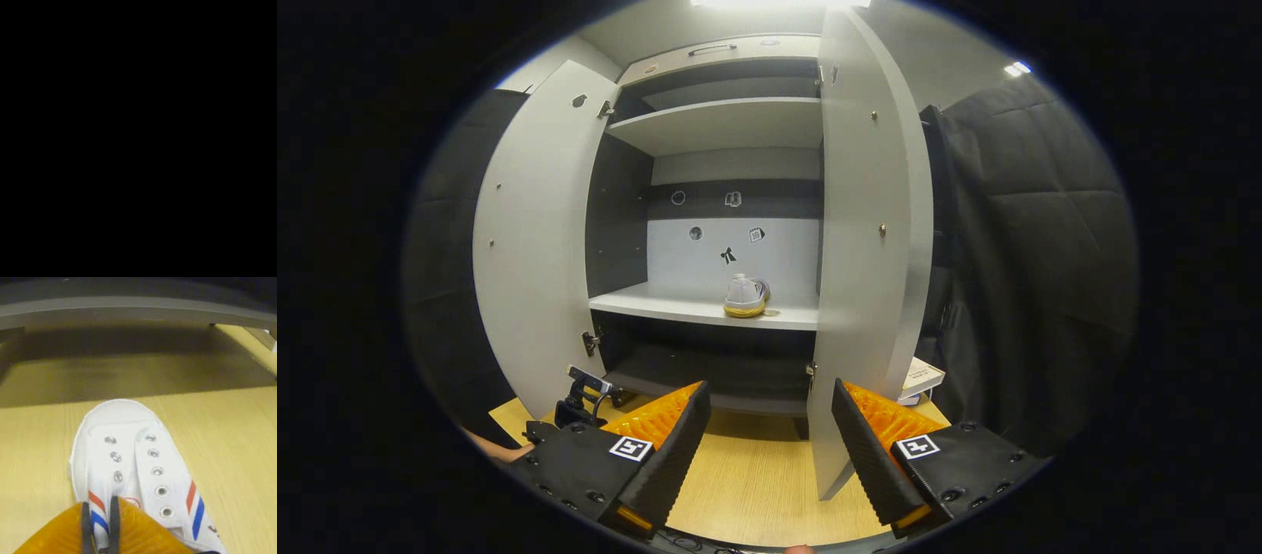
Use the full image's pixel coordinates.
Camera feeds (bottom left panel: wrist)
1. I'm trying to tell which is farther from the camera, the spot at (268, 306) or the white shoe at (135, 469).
spot at (268, 306)
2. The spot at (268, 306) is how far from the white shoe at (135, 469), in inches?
13.3
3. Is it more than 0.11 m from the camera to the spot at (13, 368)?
yes
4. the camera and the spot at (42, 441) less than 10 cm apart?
no
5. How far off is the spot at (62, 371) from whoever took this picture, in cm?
25.8
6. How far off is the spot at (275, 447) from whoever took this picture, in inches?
8.1
